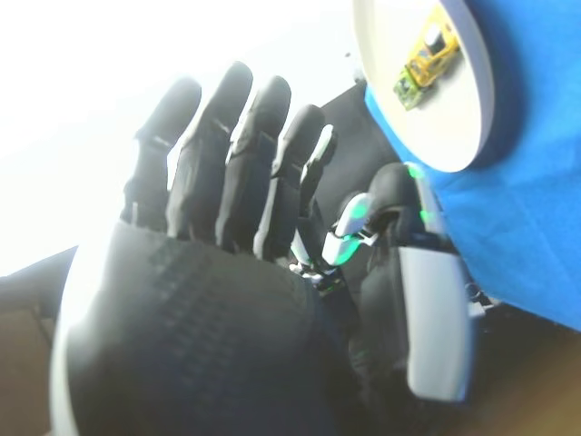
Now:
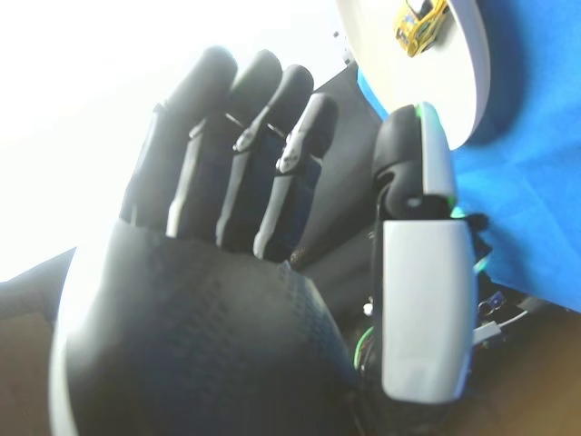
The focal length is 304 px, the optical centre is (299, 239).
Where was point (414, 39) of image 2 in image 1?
[426, 71]
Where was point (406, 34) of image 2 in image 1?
[419, 65]
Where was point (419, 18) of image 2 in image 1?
[433, 54]
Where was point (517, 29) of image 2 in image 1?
[520, 70]
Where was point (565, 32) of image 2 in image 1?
[561, 76]
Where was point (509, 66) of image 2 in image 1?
[511, 101]
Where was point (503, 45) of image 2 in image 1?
[506, 82]
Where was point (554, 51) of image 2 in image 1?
[551, 91]
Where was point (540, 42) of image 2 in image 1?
[539, 82]
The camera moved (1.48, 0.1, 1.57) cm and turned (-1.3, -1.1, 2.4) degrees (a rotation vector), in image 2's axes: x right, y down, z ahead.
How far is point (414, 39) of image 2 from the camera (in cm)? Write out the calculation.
Same point in image 1: (426, 71)
Lens distortion: small
With the camera's turn undone = (426, 71) rotated by (1.3, 1.1, -2.4) degrees = (427, 55)
Parallax in y = 55 - 39 = 16 px
Pixels from centre = 55 - 239 = -184 px
Depth = (focal length * move down - pixels from centre * move ahead) / parallax = (304 * 0.1 - (-184) * 1.57) / 16 = (30.4 - (-288.88)) / 16 = 319.28 / 16 = 20.0 cm
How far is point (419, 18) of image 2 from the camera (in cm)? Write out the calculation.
Same point in image 1: (433, 54)
Lens distortion: too large to triangulate
Depth ~ 17.0 cm
